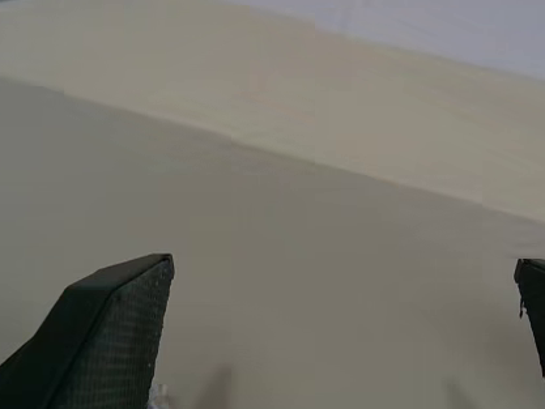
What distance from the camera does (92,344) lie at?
6.8cm

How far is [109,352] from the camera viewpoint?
7.3 cm

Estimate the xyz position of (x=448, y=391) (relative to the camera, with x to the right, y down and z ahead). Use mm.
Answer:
(53, 56, 147)

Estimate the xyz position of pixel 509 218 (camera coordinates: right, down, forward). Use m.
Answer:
(0.128, 0.008, 0.270)

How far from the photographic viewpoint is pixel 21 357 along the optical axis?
6.6 centimetres

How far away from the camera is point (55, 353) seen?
0.07m

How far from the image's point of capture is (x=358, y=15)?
0.66 m

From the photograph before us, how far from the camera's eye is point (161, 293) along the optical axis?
0.328 ft

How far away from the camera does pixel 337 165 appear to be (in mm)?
292

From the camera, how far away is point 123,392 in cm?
7.8

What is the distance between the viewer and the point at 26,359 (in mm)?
66

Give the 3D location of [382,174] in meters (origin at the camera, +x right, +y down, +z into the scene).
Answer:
(0.062, -0.017, 0.291)
